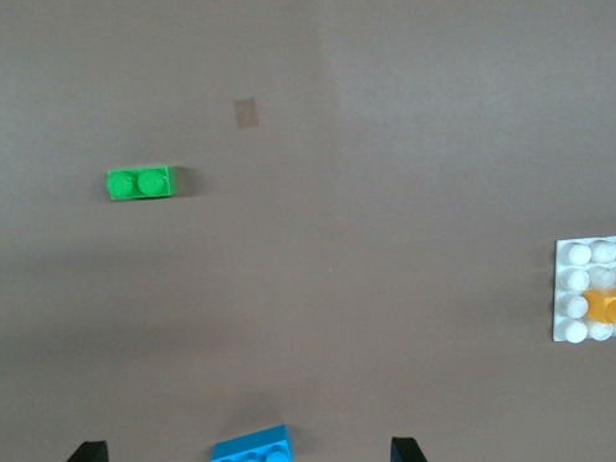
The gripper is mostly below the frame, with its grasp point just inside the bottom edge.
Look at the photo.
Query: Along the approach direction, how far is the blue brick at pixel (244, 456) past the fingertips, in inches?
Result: Around 16 inches to go.
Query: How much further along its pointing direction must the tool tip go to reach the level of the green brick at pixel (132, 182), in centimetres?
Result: That'd be 35 centimetres.
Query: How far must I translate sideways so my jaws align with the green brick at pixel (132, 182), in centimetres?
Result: Looks like 15 centimetres left.
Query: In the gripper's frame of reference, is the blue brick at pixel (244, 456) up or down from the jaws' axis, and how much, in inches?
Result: Move 8 inches down.
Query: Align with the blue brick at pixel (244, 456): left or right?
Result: Hmm, left.
